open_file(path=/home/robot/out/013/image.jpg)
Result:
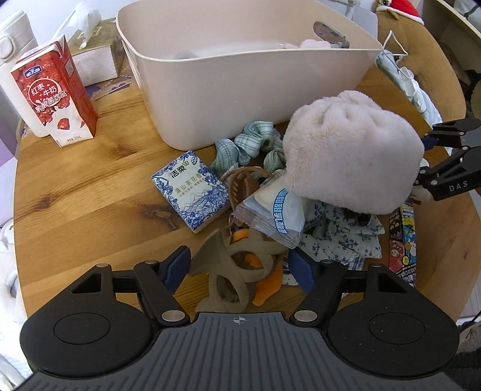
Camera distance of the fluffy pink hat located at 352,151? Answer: Approximately 0.11 metres
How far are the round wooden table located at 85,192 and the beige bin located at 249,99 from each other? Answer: Approximately 0.19 metres
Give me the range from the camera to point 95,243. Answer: Approximately 0.18 metres
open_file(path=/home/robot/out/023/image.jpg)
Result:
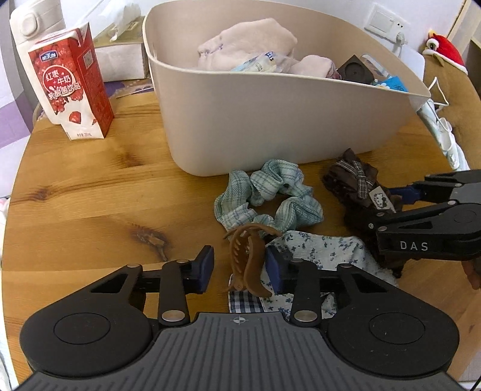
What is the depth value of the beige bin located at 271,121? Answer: Approximately 0.14 metres
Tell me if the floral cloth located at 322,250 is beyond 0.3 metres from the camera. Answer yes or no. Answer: No
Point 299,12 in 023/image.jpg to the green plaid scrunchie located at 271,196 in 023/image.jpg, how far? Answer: Approximately 0.28 metres
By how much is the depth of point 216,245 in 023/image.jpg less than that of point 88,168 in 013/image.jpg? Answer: 0.03 metres
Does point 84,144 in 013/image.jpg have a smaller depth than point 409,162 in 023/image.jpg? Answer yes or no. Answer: Yes
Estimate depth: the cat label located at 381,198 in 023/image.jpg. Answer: Approximately 0.16 metres
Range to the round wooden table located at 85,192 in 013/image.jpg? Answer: Approximately 0.20 metres
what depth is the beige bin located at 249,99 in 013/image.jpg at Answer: Approximately 0.18 metres
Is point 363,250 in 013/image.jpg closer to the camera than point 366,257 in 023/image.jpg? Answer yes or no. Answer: No
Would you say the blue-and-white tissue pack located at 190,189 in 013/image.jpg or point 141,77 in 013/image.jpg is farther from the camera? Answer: The blue-and-white tissue pack located at 190,189 in 013/image.jpg
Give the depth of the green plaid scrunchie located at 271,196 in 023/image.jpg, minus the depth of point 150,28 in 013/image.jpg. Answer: -0.04 metres
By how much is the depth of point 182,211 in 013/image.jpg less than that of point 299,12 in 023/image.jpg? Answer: 0.05 metres
